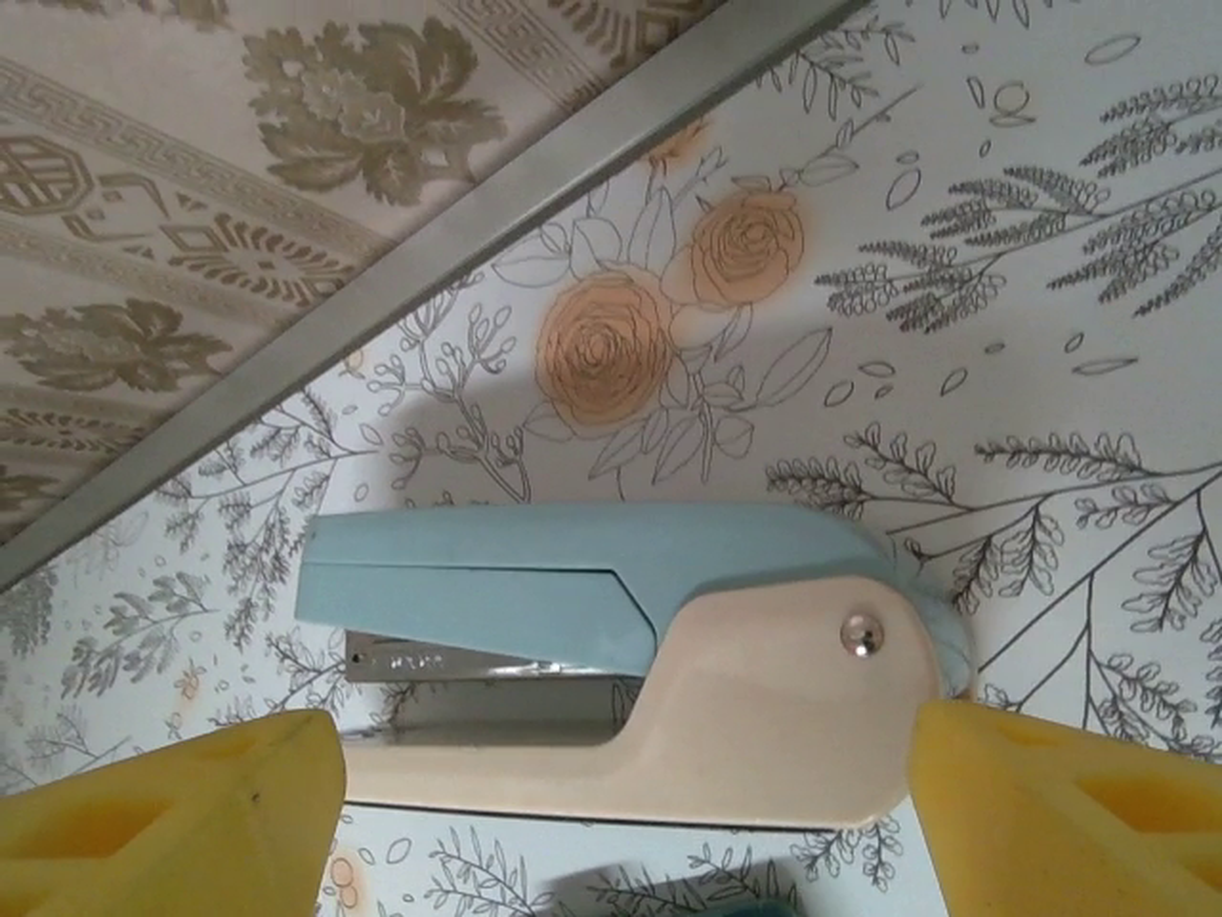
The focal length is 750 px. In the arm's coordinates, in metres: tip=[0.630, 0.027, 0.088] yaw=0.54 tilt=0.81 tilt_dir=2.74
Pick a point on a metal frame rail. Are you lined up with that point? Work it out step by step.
Metal frame rail: pixel (480, 213)
Where the gripper would land, going straight down: (713, 713)
Offset right in the picture ≈ -0.082 m
Offset up in the picture ≈ 0.125 m
Picture right, in the arm's axes = (cos(yaw), sin(yaw)) = (cos(0.54), sin(0.54)) = (0.858, 0.514)
Picture up, in the arm's axes = (-sin(yaw), cos(yaw)) = (-0.514, 0.858)
Move = offset right × picture right + offset up × picture up = -0.082 × (0.858, 0.514) + 0.125 × (-0.514, 0.858) = (-0.135, 0.065) m
Target = tip + move = (0.630, 0.027) + (-0.135, 0.065) = (0.495, 0.092) m
Length of the move = √((-0.135)² + 0.065²) = 0.150 m
Lined up (within 0.02 m)? 0.150 ≥ 0.02, so no
